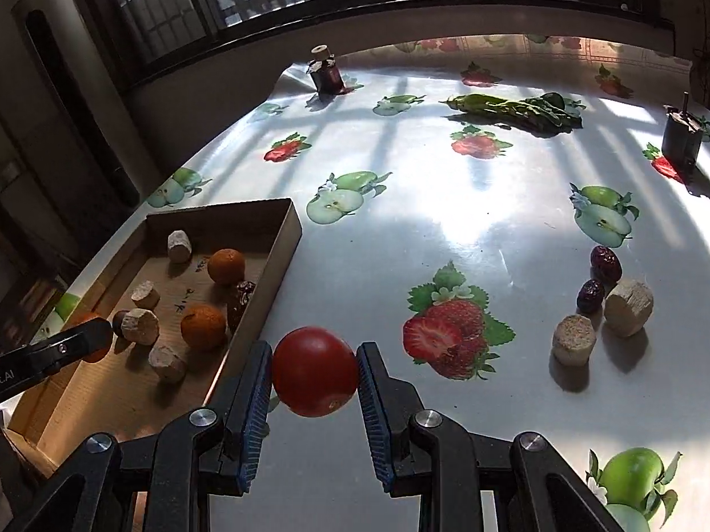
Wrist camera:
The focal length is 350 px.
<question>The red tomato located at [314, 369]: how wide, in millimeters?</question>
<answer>About 30 millimeters across.</answer>
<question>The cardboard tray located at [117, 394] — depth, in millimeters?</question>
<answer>It's 250 millimeters away.</answer>
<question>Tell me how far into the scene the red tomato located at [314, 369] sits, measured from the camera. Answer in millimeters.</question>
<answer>I'd estimate 106 millimeters.</answer>
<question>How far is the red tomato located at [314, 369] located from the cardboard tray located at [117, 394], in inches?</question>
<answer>Somewhere around 9.2 inches.</answer>
